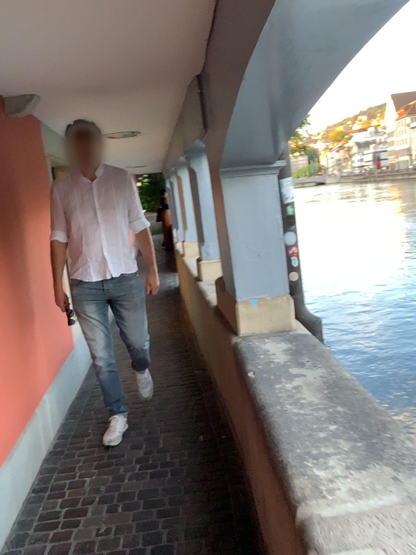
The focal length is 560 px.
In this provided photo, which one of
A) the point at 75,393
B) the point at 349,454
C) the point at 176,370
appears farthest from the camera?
the point at 176,370

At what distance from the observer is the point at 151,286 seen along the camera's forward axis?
362 cm

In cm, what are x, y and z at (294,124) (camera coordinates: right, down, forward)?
(32, -57, 205)

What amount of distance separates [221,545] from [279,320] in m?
1.12

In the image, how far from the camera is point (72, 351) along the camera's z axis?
455 centimetres

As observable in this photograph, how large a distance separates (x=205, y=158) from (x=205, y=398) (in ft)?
6.22

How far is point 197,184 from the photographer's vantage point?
4.51 m

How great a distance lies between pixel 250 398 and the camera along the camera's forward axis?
212 centimetres

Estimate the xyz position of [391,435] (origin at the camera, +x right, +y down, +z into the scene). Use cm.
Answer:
(54, 47, 165)

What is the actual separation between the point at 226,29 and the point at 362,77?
1.40 feet

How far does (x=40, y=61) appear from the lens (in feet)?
7.44

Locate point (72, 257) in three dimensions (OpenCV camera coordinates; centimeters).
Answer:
(-86, -13, 353)

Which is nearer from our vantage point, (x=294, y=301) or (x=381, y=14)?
(x=381, y=14)

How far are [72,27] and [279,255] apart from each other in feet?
5.05

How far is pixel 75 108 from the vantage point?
11.6 ft

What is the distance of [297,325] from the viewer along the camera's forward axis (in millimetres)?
2953

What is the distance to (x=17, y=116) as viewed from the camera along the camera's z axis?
346 cm

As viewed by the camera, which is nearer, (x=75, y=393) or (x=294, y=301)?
(x=294, y=301)

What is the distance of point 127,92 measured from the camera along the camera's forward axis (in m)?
3.25

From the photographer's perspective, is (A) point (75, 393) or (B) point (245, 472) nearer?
(B) point (245, 472)

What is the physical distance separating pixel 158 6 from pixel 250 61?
0.49m

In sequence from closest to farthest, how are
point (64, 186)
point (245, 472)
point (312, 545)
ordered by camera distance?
point (312, 545), point (245, 472), point (64, 186)

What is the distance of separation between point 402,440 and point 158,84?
2306mm
